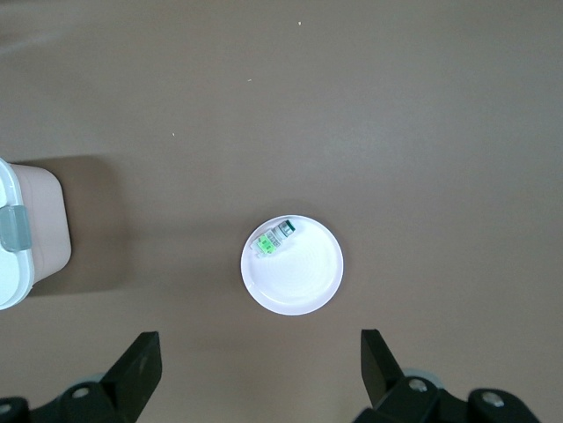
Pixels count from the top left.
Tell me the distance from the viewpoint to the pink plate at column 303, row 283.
62.9 centimetres
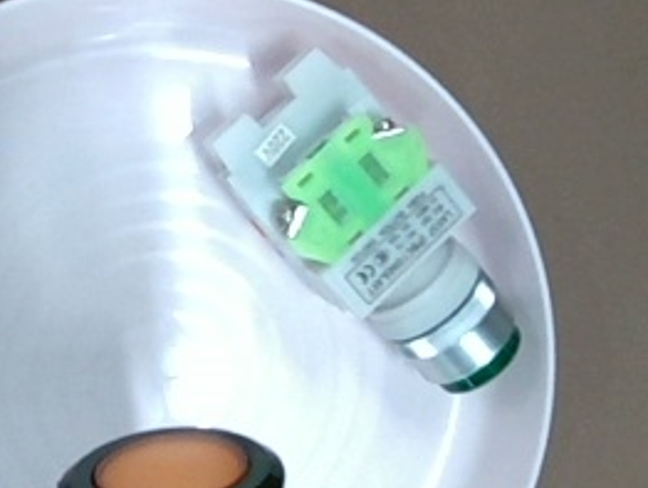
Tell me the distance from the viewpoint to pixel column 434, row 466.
24.6 centimetres
